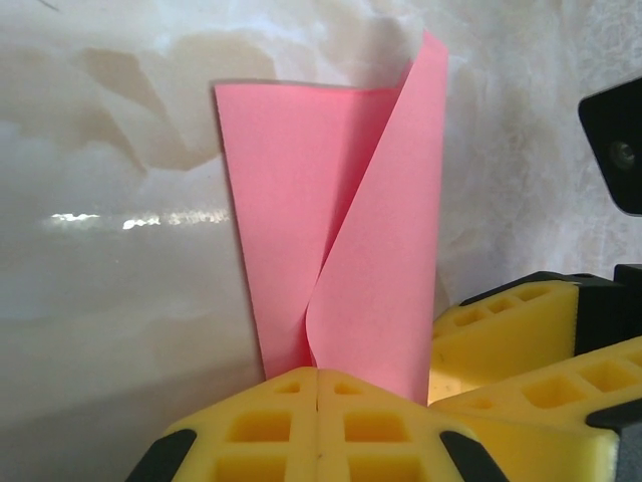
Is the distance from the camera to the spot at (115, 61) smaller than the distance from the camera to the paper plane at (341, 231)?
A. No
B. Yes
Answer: B
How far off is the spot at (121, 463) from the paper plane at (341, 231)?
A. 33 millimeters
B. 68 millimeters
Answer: B
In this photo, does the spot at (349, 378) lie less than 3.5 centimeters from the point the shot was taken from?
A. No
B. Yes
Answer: A
